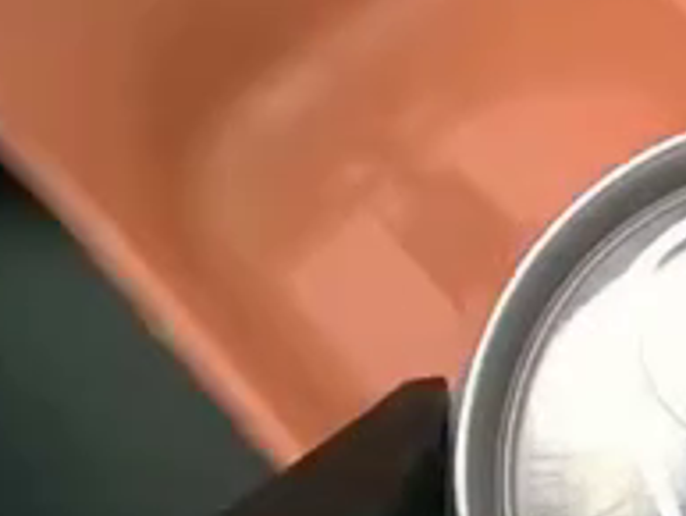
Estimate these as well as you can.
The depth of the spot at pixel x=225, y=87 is 0.304 m.
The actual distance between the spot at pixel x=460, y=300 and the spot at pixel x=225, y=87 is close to 0.079 m.
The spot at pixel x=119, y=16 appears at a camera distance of 0.270 m.
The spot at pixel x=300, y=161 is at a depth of 0.314 m.
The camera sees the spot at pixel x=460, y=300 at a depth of 0.293 m.
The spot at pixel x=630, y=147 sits 0.298 m from the camera.
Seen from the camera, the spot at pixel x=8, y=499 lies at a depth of 0.301 m.
